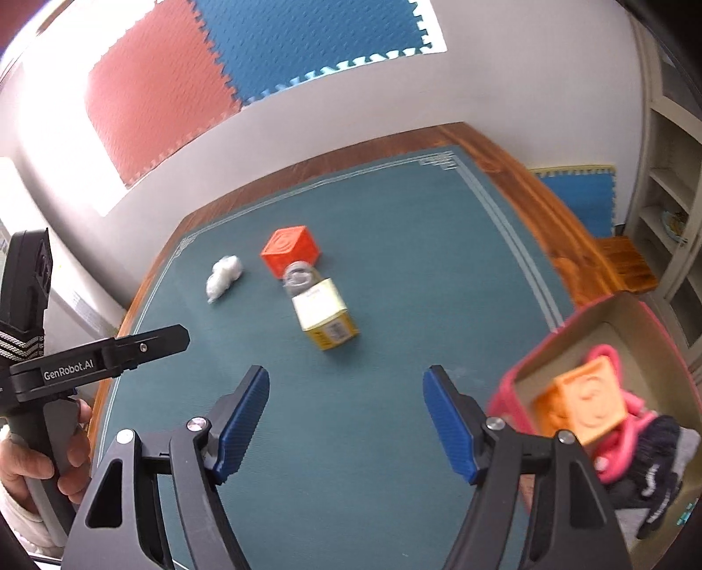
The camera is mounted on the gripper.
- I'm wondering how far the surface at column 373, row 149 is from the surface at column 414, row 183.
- Around 24.8 cm
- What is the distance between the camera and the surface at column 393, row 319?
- Around 28.6 cm
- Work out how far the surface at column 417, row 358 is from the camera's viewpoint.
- Around 25.0 cm
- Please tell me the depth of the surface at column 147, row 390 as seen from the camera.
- Around 35.0 cm
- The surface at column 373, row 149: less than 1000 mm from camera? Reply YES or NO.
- YES
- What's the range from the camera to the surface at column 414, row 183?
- Around 43.8 cm
